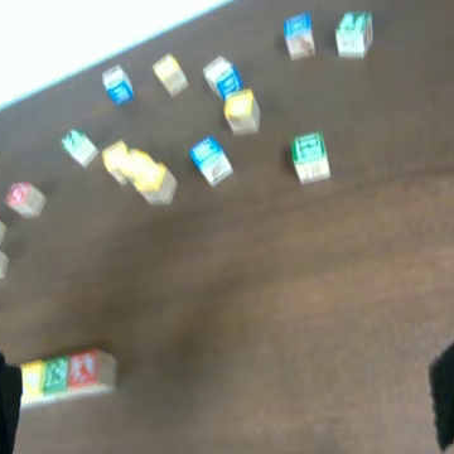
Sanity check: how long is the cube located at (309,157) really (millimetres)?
45 millimetres
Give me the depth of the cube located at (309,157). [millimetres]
387 millimetres
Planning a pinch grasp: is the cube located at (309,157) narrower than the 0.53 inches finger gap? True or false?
false
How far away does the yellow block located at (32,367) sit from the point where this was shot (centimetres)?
39 centimetres
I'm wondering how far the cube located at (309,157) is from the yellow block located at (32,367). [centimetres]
33 centimetres
